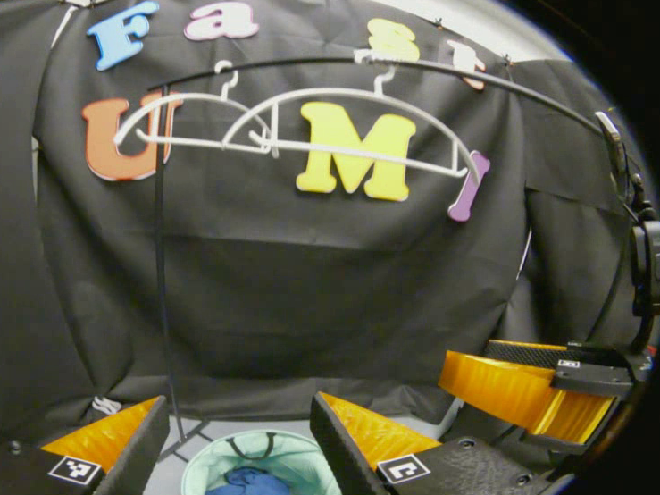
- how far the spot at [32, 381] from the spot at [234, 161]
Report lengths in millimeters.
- 976 millimeters
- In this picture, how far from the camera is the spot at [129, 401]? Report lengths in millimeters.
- 696 millimeters
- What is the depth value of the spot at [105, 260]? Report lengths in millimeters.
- 613 millimeters
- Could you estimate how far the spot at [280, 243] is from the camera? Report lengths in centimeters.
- 73.9 centimeters
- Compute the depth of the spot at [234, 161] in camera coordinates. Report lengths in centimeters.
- 63.8 centimeters
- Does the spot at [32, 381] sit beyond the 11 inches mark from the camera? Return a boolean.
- true
